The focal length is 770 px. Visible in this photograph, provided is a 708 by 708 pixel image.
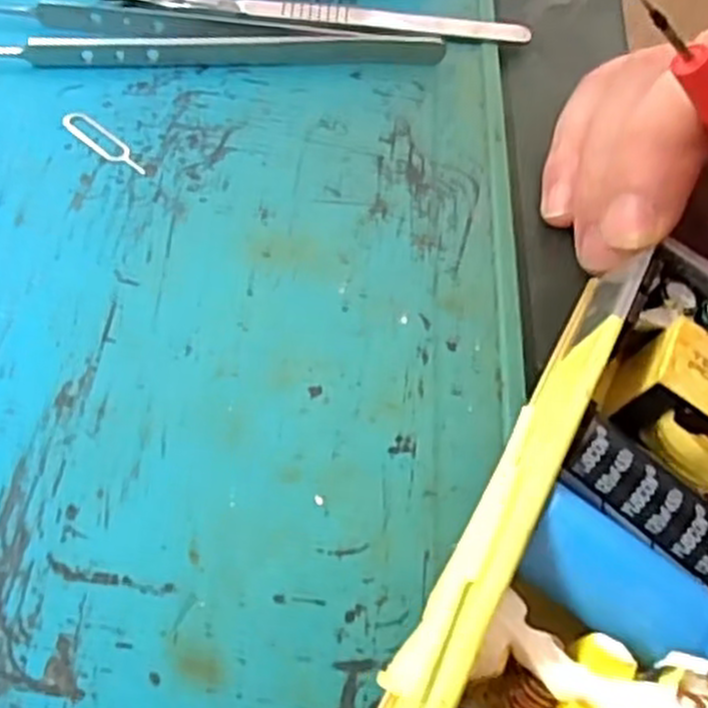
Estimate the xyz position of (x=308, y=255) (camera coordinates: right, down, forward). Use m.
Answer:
(-0.012, -0.026, 0.204)

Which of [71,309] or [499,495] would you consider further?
[71,309]

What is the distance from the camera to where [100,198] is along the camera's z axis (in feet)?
0.672

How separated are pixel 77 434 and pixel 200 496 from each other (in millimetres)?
31

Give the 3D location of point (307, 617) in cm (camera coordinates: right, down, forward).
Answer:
(-1.0, 5.2, 15.5)

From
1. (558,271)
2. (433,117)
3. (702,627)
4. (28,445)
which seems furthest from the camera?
(433,117)

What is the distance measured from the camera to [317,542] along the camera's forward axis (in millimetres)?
163

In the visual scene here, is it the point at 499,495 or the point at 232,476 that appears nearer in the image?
the point at 499,495

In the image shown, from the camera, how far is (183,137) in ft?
0.728

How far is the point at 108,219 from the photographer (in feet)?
0.661

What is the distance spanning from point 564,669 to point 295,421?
0.248 ft

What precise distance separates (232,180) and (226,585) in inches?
4.46

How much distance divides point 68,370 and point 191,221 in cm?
5.5

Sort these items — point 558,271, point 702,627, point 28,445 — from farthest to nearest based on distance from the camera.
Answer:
point 558,271
point 28,445
point 702,627

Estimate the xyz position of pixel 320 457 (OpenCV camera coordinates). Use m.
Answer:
(-0.008, 0.023, 0.174)

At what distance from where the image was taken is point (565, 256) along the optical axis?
0.221 metres

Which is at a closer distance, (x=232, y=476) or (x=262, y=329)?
(x=232, y=476)

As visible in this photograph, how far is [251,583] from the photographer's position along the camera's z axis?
15.6 cm

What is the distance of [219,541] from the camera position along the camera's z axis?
160 millimetres

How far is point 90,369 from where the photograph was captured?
0.176m

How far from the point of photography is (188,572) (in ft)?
0.509

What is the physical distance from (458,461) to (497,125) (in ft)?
0.374

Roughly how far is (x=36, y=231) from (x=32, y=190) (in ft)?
0.049
